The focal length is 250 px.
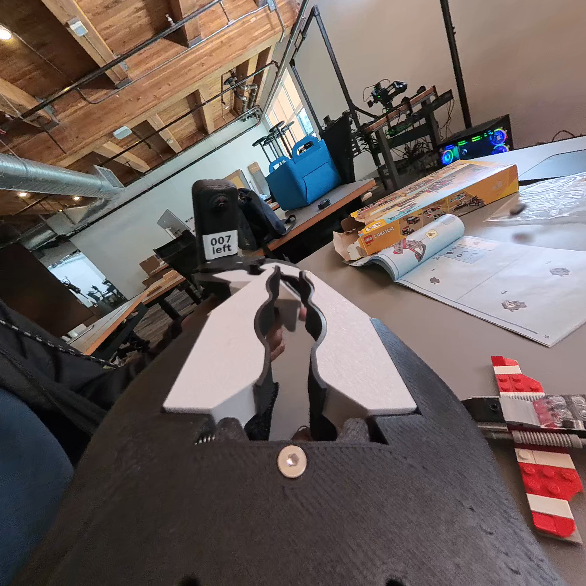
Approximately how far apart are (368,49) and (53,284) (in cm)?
430.0

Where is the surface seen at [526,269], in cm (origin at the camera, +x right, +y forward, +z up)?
(25.7, 27.1, 2.5)

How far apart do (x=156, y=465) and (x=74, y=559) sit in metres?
0.015

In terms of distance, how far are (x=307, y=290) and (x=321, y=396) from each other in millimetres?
56

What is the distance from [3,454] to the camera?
7.76 inches

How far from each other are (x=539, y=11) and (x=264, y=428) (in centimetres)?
324.2

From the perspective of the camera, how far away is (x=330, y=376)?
73 mm

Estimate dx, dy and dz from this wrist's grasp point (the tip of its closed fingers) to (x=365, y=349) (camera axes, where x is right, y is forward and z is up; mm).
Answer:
(26, -70, -34)

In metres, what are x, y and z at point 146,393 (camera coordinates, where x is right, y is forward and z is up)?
(-0.040, 0.067, -0.027)

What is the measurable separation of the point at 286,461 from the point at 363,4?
14.712 ft

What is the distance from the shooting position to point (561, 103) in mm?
1959

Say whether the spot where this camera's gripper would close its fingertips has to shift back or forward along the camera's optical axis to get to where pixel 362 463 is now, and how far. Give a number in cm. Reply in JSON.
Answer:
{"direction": "back", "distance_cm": 10.2}

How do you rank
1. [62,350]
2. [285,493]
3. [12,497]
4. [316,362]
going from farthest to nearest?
[62,350] → [12,497] → [316,362] → [285,493]

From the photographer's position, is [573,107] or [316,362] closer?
[316,362]

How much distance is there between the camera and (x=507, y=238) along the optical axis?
1.077 feet

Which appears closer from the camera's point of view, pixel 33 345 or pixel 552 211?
pixel 33 345

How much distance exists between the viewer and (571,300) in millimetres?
218

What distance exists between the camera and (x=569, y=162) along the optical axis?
1.318 feet

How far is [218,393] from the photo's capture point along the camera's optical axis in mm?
67

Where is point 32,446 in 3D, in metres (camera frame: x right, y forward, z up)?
(-0.227, 0.214, -0.134)

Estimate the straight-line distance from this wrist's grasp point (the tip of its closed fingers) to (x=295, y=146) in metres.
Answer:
1.425

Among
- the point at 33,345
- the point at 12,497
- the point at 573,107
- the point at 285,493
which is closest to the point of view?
the point at 285,493

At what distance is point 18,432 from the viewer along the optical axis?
0.213 m

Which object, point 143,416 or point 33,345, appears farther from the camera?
point 33,345

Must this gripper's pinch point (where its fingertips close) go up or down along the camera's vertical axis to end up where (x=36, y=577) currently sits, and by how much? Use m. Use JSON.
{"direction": "down", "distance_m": 0.060}

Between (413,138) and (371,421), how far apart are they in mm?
3390

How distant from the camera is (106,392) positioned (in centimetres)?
31.0
